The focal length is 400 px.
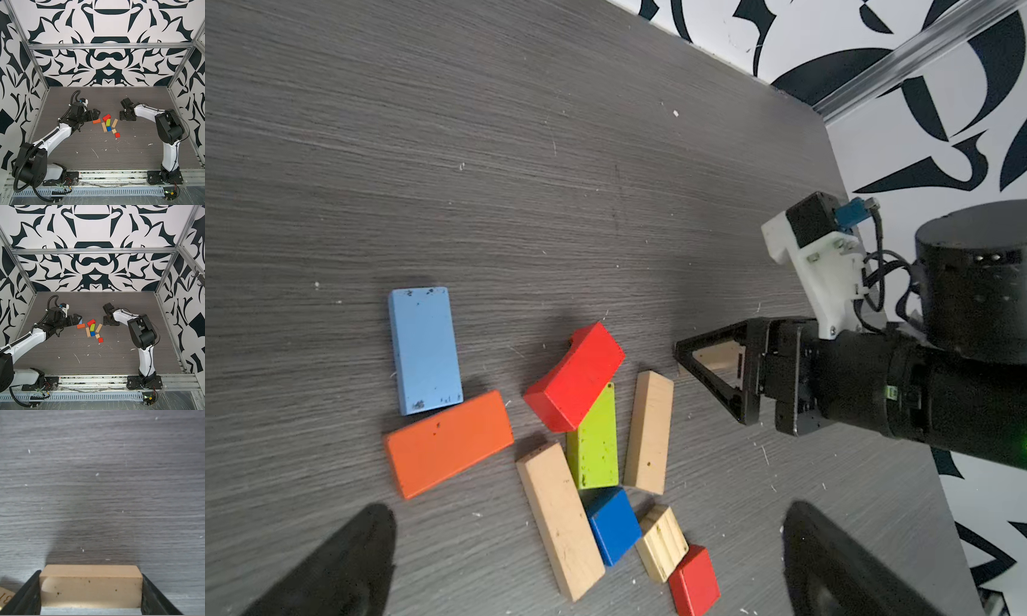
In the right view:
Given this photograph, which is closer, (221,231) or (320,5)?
(221,231)

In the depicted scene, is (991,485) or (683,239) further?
(991,485)

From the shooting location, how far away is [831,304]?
265 millimetres

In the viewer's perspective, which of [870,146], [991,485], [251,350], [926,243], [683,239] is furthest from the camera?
[870,146]

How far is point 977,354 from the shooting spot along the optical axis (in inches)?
8.02

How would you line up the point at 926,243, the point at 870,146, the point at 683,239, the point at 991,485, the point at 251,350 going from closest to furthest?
1. the point at 251,350
2. the point at 926,243
3. the point at 683,239
4. the point at 991,485
5. the point at 870,146

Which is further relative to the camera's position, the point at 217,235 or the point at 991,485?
the point at 991,485

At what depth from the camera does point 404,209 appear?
230 mm

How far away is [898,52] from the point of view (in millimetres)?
663

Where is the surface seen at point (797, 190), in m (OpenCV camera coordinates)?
(0.246, -0.151, 0.571)

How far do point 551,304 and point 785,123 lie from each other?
50.8cm

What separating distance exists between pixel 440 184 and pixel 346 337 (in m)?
0.105

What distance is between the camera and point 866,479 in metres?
0.479

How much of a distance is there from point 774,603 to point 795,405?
184 mm

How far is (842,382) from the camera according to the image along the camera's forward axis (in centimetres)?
25.3

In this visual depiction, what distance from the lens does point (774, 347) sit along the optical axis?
0.273 m

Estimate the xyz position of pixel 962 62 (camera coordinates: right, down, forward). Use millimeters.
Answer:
(507, -339, 625)

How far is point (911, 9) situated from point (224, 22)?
2.563ft

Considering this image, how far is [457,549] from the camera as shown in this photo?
205 mm

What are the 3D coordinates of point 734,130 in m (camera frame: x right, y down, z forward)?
(0.143, -0.206, 0.506)

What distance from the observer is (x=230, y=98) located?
187mm

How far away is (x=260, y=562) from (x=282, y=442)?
0.044 metres

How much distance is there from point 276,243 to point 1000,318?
1.112 feet
